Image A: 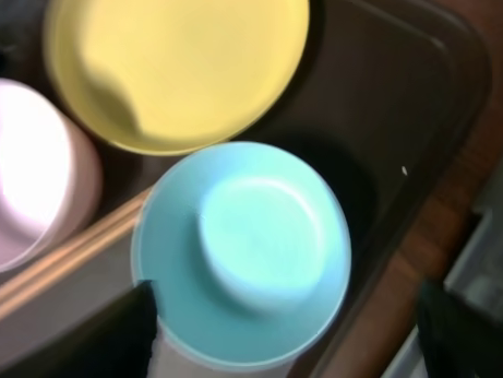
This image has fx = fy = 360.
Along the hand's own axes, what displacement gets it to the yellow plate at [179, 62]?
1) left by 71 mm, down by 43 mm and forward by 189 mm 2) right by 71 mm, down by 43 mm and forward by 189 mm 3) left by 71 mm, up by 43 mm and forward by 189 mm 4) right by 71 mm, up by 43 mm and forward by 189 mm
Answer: 3)
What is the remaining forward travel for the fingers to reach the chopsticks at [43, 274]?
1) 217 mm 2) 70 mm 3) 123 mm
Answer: 3)
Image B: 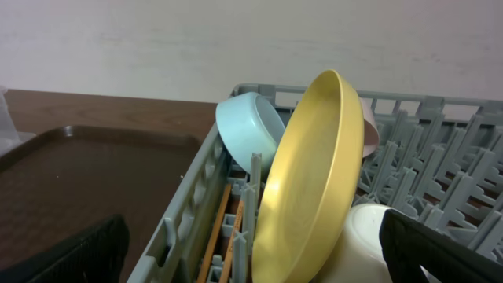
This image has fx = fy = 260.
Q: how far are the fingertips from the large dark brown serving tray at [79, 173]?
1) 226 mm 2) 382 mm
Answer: 2)
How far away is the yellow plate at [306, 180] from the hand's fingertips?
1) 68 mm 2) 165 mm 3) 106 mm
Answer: 2)
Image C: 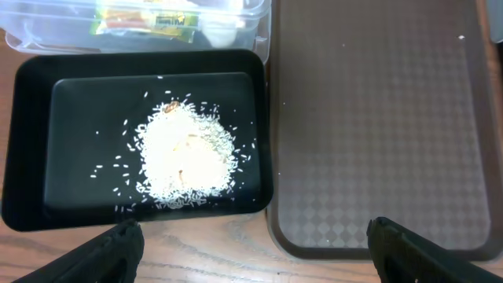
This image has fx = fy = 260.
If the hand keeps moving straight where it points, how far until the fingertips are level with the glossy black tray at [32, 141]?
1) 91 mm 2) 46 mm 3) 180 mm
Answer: 3)
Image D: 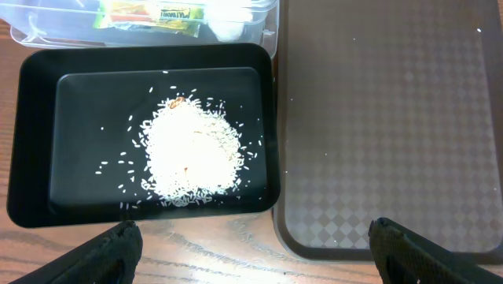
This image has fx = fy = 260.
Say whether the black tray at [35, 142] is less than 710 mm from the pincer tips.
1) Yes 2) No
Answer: 1)
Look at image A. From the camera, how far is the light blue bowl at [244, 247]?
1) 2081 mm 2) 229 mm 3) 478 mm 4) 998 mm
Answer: 2)
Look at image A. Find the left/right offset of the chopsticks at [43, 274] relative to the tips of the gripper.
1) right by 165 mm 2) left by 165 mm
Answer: 2)
